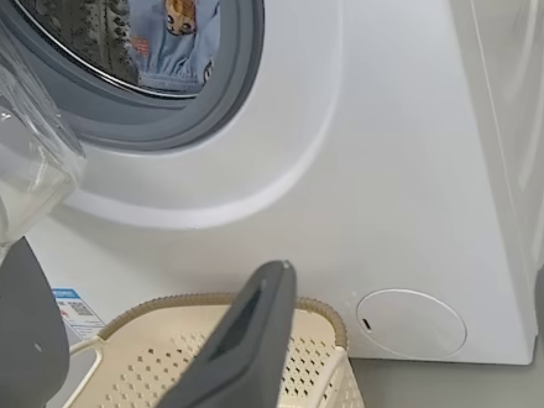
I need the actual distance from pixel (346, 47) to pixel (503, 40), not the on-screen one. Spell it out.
Sixteen centimetres.
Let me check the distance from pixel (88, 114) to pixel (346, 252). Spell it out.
Twenty-six centimetres.
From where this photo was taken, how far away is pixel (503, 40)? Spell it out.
Forty-six centimetres.
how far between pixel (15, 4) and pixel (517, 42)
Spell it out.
Forty-six centimetres.
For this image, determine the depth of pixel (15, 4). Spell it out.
Sixty centimetres.
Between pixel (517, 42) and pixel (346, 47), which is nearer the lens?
Pixel (346, 47).
